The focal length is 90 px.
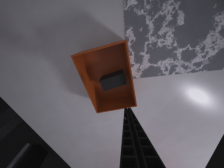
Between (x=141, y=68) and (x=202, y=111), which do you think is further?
(x=202, y=111)

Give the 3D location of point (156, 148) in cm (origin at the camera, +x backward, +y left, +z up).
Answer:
(-38.5, -19.5, -28.1)

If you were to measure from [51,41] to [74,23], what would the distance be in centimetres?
6.7

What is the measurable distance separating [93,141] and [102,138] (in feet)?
0.147

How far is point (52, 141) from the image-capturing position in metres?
0.379

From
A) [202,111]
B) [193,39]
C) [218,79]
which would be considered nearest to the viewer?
[193,39]

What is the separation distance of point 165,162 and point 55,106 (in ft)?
1.919

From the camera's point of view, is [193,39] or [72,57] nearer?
[72,57]

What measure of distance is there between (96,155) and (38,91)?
39.2cm

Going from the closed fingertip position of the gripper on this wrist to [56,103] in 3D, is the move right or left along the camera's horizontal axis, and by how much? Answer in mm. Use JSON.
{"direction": "left", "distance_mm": 206}

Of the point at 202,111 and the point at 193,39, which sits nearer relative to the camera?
the point at 193,39

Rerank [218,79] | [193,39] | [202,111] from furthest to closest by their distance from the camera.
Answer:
[202,111] → [218,79] → [193,39]

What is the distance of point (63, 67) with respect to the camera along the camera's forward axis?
22.4 cm

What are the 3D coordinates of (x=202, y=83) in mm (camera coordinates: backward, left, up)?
(-236, -241, 2)

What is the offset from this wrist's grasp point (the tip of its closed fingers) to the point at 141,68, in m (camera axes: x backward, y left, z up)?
(-0.056, -0.044, 0.088)

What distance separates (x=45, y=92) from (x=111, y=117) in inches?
8.73

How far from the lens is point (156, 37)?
0.614 feet

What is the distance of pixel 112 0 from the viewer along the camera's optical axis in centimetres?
16.3

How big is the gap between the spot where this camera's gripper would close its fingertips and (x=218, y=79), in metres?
0.265

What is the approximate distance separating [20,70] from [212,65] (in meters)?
0.484

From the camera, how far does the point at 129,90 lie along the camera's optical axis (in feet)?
0.812

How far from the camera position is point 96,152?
41.6cm

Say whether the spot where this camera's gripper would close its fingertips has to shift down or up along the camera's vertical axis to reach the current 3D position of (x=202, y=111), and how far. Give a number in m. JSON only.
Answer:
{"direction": "down", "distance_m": 0.037}

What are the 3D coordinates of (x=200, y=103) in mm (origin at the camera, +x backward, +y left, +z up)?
(-267, -271, -61)

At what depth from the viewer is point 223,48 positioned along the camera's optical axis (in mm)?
194

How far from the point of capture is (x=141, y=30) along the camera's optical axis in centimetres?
18.2

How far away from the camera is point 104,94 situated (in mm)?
256
